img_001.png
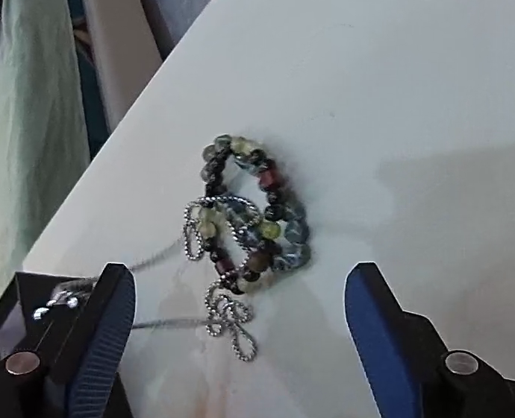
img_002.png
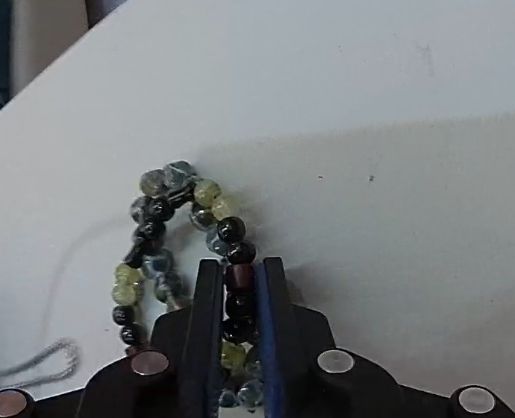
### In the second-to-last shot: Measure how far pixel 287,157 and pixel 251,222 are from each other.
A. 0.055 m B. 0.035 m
B

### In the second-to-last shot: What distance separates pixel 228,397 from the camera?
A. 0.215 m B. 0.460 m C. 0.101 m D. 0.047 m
A

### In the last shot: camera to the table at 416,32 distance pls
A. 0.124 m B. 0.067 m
A

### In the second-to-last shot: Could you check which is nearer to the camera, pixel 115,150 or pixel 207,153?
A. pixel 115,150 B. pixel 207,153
B

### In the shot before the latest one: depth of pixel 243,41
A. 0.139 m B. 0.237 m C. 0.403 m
B

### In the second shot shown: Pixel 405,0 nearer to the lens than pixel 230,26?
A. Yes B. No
A

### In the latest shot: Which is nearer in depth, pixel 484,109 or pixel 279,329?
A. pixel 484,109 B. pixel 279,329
B

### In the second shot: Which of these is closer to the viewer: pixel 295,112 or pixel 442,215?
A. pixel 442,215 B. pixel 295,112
A

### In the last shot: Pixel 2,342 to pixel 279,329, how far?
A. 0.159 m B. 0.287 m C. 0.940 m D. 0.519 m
A

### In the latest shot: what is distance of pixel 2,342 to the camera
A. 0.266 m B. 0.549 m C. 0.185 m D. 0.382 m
C

